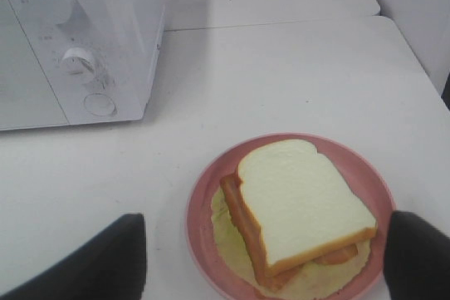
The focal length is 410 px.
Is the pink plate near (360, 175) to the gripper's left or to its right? right
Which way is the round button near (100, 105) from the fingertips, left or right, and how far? 19.4 centimetres left
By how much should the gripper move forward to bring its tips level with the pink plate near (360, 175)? about 30.2 centimetres
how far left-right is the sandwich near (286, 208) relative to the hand 2.4 centimetres right
